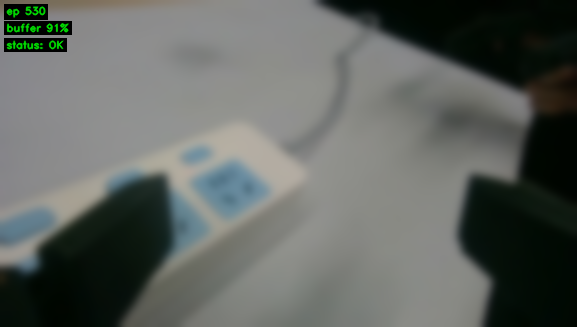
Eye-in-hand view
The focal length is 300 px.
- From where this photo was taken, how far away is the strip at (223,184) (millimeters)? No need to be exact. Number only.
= 170
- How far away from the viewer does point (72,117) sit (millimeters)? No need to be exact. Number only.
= 222
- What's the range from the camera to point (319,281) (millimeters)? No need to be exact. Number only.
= 170
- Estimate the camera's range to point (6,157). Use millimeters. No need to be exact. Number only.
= 185
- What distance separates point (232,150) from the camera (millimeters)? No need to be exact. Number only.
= 193
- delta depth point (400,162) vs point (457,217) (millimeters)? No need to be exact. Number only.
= 36
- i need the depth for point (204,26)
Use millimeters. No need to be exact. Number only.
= 397
